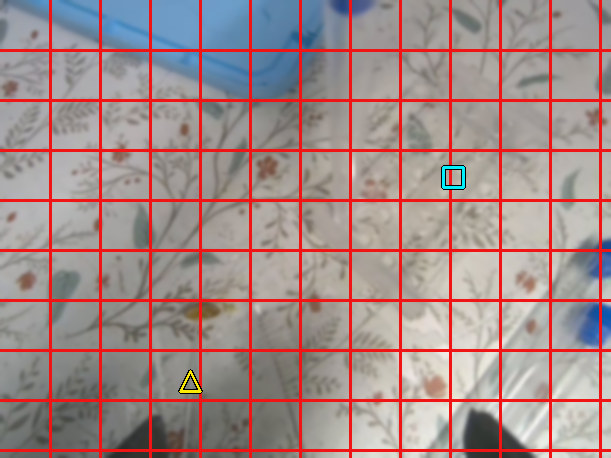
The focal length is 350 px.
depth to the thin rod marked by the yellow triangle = 0.196 m
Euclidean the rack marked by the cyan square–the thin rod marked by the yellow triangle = 0.200 m
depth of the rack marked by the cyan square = 0.228 m
